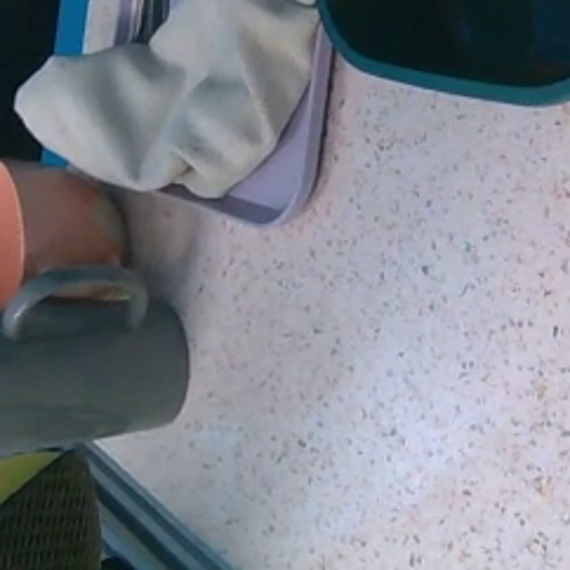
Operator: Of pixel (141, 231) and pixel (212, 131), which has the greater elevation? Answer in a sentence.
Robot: It's pixel (212, 131).
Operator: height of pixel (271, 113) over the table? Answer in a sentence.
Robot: Its height is 2.2 cm.
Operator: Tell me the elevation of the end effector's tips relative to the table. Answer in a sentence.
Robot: The tips are 21.2 cm up.
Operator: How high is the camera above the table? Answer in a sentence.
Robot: It's 28.0 cm up.
